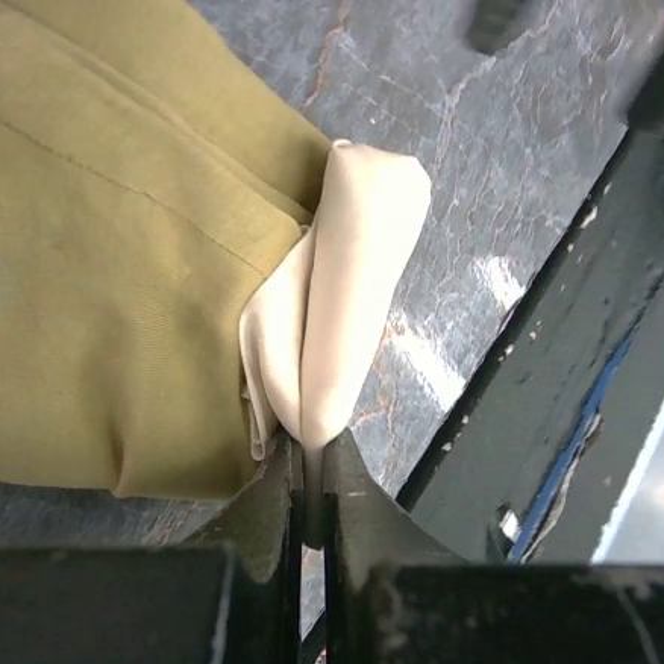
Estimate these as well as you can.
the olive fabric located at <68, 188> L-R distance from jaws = left: 4.2cm
